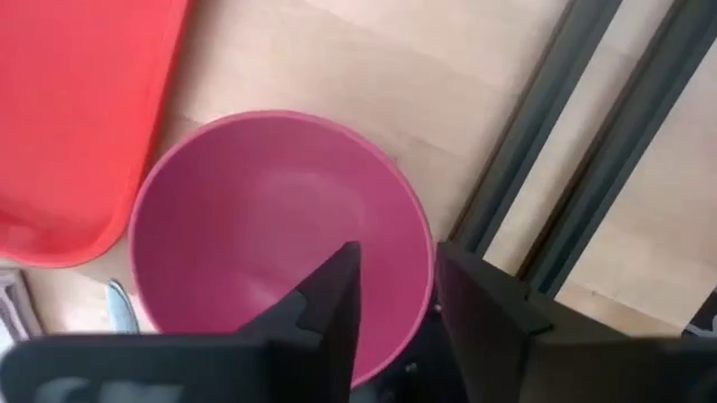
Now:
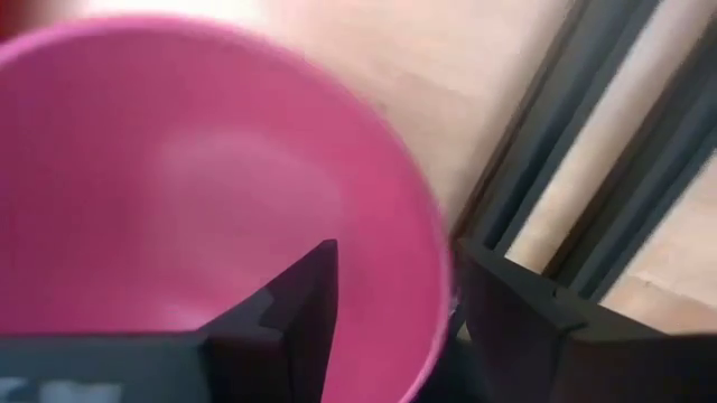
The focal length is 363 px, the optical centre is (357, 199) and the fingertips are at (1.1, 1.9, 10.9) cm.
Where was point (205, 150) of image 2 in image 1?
[281, 185]
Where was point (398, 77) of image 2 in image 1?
[410, 141]
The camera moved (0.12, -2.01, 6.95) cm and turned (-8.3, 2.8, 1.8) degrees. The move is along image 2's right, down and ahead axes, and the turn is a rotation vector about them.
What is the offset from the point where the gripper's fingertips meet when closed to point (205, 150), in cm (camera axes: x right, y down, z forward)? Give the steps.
Match in image 1: (281, 185)
Lens distortion: small
Corrected for the turn = (281, 185) rotated by (8.3, -2.8, -1.8) degrees = (260, 134)
Shift in x = 260 - 205 = 55 px
Pixels from centre = 260 - 357 = -97 px
Depth = (focal length * move right - pixels from centre * move ahead) / shift = (363 * 0.12 - (-97) * 6.95) / 55 = (43.56 - (-674.15)) / 55 = 717.71 / 55 = 13.0 cm
Right of the camera = (x - centre x) * depth / focal length = (205 - 357) * 13.0 / 363 = -5.4 cm
Down from the camera = (y - centre y) * depth / focal length = (150 - 199) * 13.0 / 363 = -1.8 cm
From the fingertips = (right, down, depth) - fingertips = (-5.4, -1.8, 13.0) - (1.1, 1.9, 10.9) = (-6.5, -3.7, 2.1) cm
Between the fingers? no
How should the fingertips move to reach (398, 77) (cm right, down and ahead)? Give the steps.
Match in image 1: (410, 141)
Lens distortion: small
Corrected for the turn = (410, 141) rotated by (8.3, -2.8, -1.8) degrees = (391, 84)
Shift in x = 391 - 398 = -7 px, too small to triangulate
Depth by eye ~ 14.8 cm
Right of the camera = (x - centre x) * depth / focal length = (398 - 357) * 14.8 / 363 = 1.7 cm
Down from the camera = (y - centre y) * depth / focal length = (77 - 199) * 14.8 / 363 = -5.0 cm
From the fingertips = (right, down, depth) - fingertips = (1.7, -5.0, 14.8) - (1.1, 1.9, 10.9) = (0.6, -6.9, 3.9) cm
Between the fingers? no
